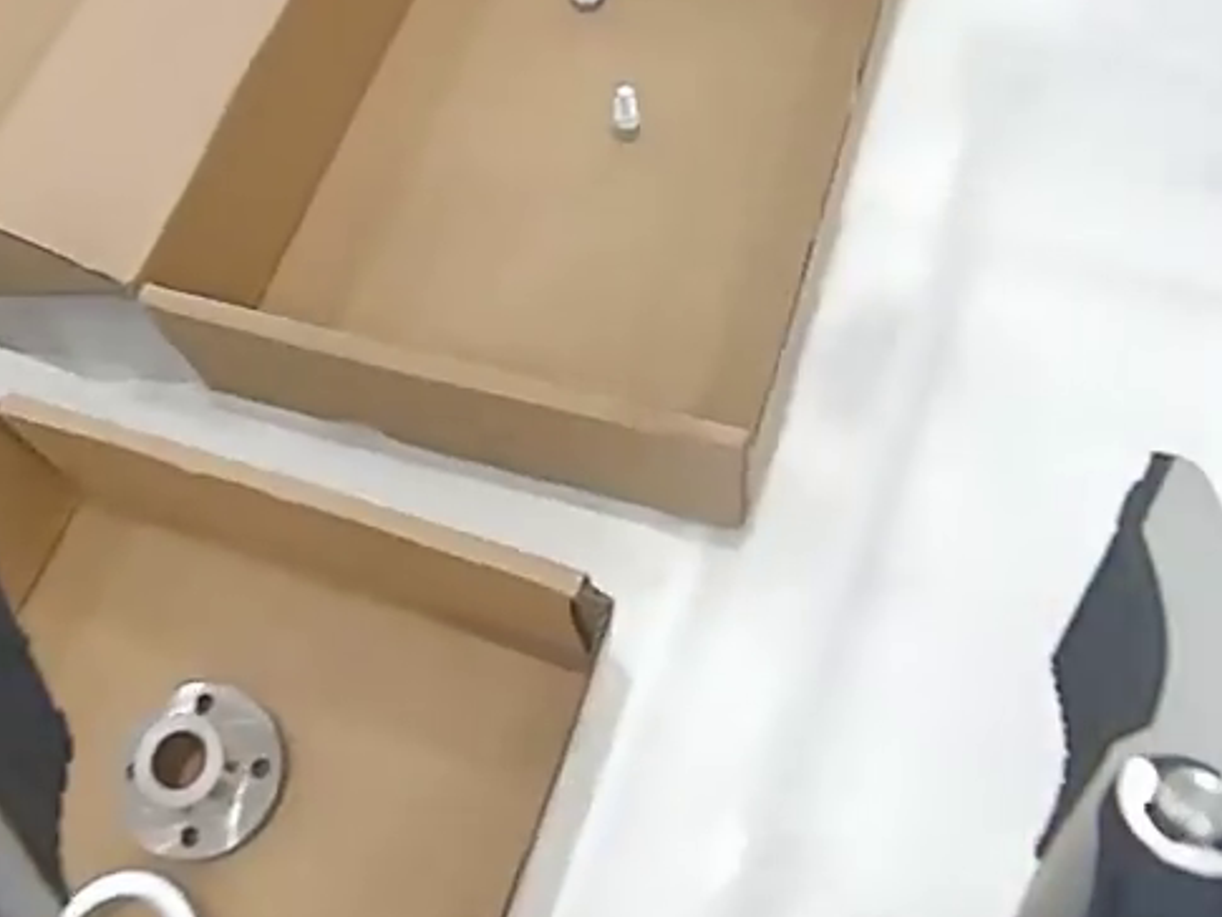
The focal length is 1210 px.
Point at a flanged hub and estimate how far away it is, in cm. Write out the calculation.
Position in the image: (197, 772)
Opposite edges: (143, 843), (265, 708)
Size in pixels = sqrt((265 - 143)**2 + (843 - 708)**2) = 182 px
True size ~ 5.6 cm
Depth = focal length * true size / size in pixels = 1210 * 5.6 / 182 = 37.2 cm
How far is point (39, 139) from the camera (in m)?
0.554
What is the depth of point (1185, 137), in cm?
44.6
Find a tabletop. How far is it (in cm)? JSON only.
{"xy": [1213, 190], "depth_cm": 43.6}
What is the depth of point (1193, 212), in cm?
43.4
